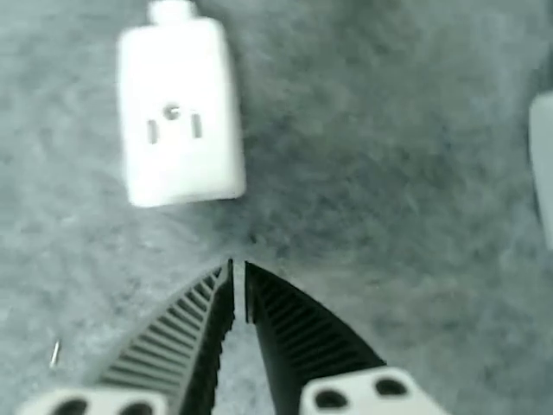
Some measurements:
Next, the distance between the point at (x=401, y=264) and the point at (x=314, y=88).
(A) 296 millimeters
(B) 644 millimeters
(C) 136 millimeters
(D) 62 millimeters
Answer: (D)
Next, the distance between the point at (x=486, y=378) and the point at (x=371, y=329).
(A) 72 millimeters
(B) 42 millimeters
(C) 25 millimeters
(D) 15 millimeters
Answer: (B)
Next, the distance between the point at (x=193, y=15) and the point at (x=349, y=343).
(A) 207 millimeters
(B) 95 millimeters
(C) 454 millimeters
(D) 43 millimeters
Answer: (B)
Is the point at (x=486, y=378) further back in the scene than the point at (x=193, y=15)?
(A) Yes
(B) No
Answer: (A)
The point at (x=401, y=264) — depth?
(A) 215 millimeters
(B) 127 millimeters
Answer: (B)
